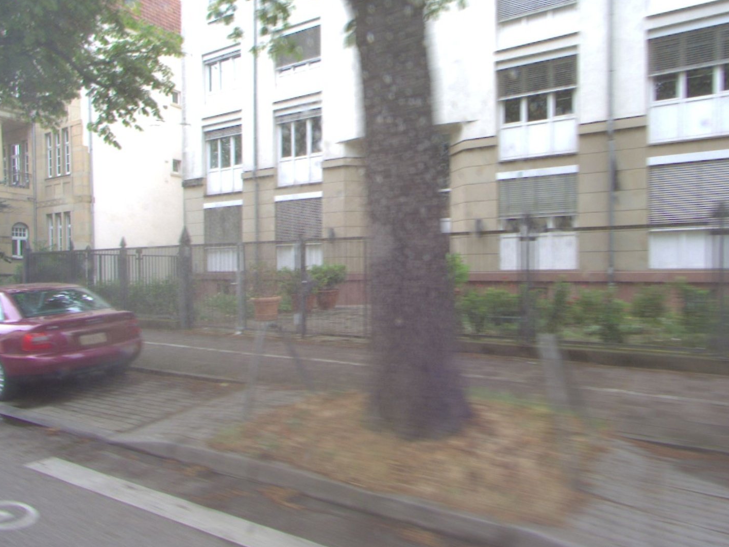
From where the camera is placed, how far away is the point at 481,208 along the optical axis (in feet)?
46.8

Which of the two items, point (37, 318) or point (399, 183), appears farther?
point (37, 318)

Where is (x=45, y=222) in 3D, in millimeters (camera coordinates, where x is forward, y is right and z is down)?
(27159, -16689, -2575)

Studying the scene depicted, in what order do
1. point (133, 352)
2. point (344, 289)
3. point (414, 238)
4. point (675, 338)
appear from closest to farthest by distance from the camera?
point (414, 238) → point (133, 352) → point (675, 338) → point (344, 289)

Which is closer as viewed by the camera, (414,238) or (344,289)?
(414,238)

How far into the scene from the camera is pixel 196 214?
2075 centimetres

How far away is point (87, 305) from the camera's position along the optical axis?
7735 millimetres

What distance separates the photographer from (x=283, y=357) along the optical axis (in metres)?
8.43

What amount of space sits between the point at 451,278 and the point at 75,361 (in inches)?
204

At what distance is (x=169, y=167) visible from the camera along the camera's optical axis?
95.4 ft

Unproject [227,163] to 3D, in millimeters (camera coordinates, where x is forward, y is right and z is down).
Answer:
(21199, -5670, -4386)

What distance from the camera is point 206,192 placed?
67.4 feet

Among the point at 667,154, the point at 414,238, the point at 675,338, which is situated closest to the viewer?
the point at 414,238

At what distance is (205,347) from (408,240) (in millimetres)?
6648

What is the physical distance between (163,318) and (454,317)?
33.9ft

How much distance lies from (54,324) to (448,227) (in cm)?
524

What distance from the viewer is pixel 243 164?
21.5 m

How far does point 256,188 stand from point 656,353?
49.1 ft

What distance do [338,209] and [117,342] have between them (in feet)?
34.8

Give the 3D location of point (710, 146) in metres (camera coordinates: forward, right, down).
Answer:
(11.32, 7.95, -2.81)

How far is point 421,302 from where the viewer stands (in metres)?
3.92

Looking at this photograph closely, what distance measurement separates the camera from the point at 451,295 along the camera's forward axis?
4.03 meters

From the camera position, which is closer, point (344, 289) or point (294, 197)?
point (344, 289)
